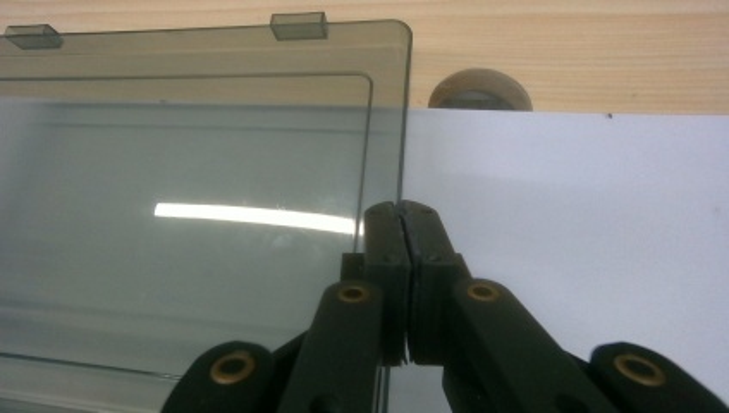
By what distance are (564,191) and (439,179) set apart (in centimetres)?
4.7

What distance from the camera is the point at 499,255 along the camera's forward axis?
0.455 ft

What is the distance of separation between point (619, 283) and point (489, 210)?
5.0cm

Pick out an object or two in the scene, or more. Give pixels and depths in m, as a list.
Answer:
- round wooden knob (477, 88): 0.188 m
- lid (198, 198): 0.167 m

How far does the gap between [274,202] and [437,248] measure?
0.09 m

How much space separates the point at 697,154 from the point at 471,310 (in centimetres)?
13.5

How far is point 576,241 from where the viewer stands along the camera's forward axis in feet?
0.45

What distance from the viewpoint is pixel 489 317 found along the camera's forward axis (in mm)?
63

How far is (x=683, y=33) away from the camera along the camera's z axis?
178 mm

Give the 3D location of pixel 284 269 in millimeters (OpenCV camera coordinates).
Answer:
(-30, 23, 143)

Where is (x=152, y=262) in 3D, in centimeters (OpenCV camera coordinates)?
(-9.1, 2.3, 16.0)

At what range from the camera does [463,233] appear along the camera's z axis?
0.14 meters

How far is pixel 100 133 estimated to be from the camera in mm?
189

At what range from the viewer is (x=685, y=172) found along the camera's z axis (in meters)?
0.14

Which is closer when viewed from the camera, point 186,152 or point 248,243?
point 248,243

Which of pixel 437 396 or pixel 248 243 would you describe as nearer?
pixel 437 396

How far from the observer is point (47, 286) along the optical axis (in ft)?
0.54
